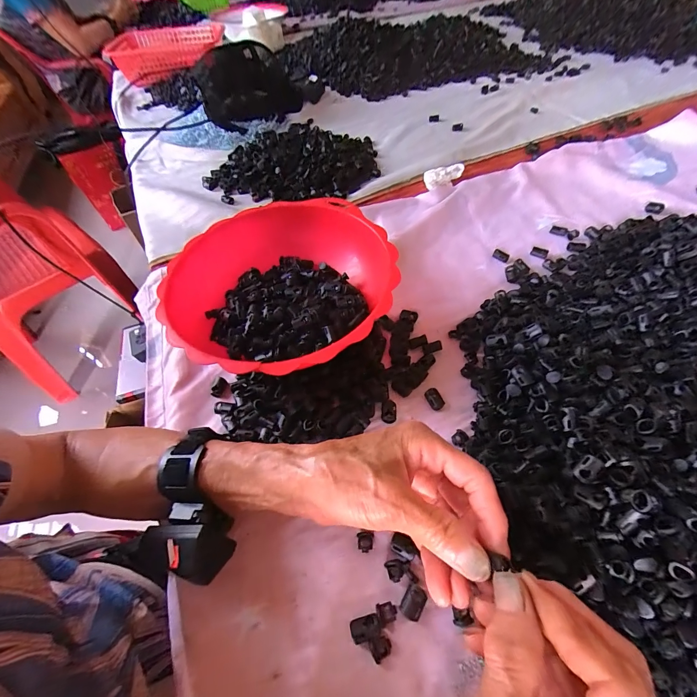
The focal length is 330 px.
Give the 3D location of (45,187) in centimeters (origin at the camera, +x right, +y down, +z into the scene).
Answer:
(-121.0, -64.1, 133.6)

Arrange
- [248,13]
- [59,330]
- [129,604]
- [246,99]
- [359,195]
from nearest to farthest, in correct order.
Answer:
1. [129,604]
2. [359,195]
3. [246,99]
4. [248,13]
5. [59,330]

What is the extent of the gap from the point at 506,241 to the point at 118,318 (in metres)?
1.226

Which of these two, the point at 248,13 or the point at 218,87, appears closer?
the point at 218,87

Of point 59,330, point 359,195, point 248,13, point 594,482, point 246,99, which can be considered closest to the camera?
point 594,482

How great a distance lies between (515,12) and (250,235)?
4.253ft

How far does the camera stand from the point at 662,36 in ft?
2.659

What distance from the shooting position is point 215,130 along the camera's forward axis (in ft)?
2.166

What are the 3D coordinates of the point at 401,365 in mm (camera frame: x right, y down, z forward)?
(55, 17, 347)

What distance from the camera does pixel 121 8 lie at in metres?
1.200

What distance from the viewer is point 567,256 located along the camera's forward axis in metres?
0.432

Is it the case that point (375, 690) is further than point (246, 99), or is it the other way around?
point (246, 99)

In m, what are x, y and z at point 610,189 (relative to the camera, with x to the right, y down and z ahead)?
(0.393, -0.238, 0.502)

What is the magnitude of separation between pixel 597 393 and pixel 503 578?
196 mm

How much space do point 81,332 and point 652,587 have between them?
1445 mm

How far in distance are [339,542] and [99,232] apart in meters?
1.726

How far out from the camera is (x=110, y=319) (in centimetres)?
114.9

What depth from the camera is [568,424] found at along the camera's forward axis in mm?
265

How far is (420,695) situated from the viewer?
0.208 metres

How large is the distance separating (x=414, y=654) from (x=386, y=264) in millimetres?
322

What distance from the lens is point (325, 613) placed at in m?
0.237

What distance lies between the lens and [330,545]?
0.854 feet

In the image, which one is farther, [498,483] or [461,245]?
[461,245]
